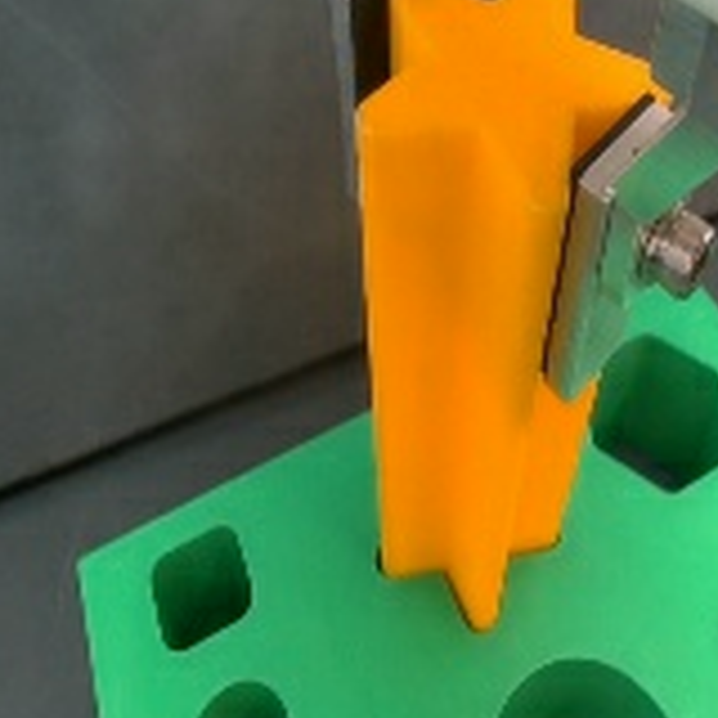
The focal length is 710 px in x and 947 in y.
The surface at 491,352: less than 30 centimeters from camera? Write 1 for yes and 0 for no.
1
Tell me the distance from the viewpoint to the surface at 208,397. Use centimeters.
Around 30.4 centimeters.
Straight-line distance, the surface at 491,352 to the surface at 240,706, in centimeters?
approx 11.7 centimeters
